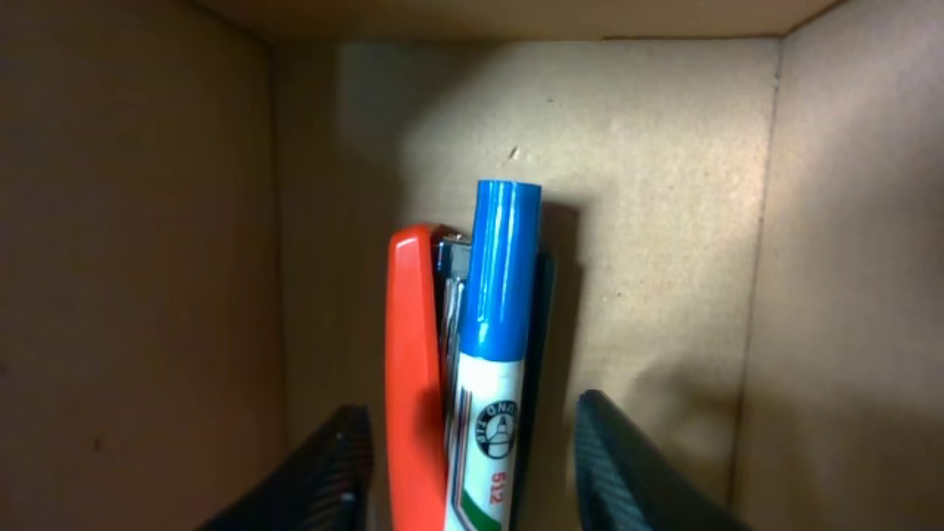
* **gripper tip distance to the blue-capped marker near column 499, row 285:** 3.2 cm
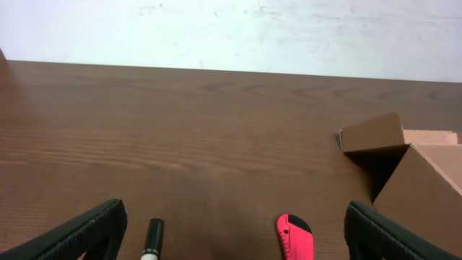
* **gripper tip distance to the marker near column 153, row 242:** 17.1 cm
